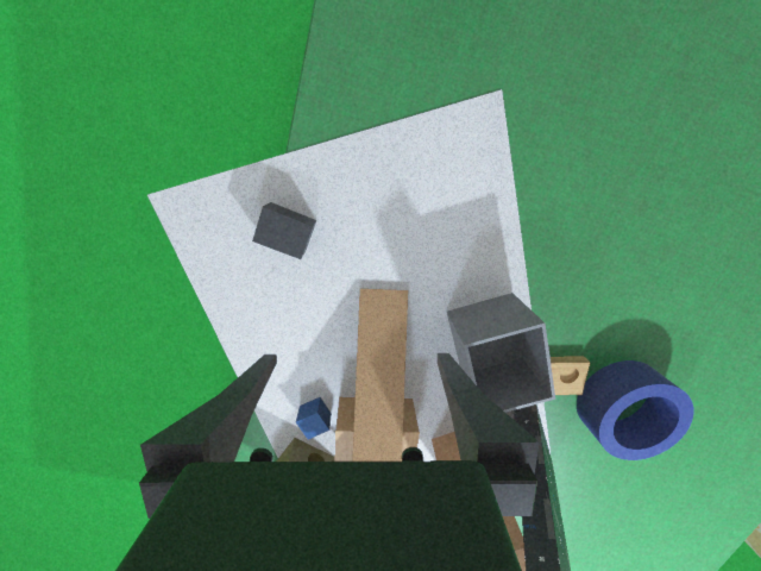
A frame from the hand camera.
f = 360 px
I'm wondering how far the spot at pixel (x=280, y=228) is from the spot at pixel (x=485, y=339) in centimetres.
22
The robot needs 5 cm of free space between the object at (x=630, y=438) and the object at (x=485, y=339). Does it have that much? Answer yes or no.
yes
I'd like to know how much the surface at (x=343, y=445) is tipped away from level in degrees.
0
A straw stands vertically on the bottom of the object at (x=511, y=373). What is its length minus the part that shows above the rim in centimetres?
7
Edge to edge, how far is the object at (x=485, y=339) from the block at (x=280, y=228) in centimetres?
17
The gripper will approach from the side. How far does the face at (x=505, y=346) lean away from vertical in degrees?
90
